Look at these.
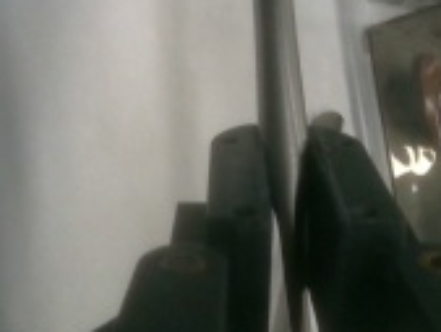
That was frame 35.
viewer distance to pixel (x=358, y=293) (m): 0.076
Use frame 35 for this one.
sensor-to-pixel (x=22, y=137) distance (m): 0.134
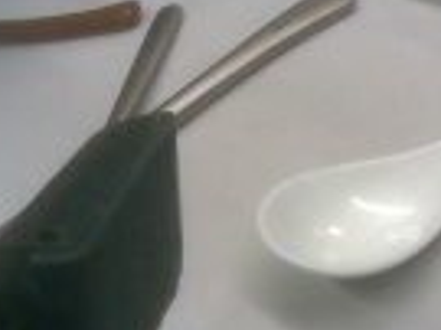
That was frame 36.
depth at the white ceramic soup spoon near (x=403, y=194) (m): 0.203
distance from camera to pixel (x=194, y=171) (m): 0.250
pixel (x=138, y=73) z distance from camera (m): 0.295
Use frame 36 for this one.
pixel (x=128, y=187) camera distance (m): 0.083
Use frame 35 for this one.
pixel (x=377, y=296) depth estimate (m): 0.076
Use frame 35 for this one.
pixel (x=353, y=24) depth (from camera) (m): 0.263
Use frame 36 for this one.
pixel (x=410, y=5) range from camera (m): 0.283
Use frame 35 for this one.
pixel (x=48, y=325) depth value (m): 0.134
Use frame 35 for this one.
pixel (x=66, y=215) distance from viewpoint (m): 0.141
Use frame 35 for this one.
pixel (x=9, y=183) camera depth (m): 0.130
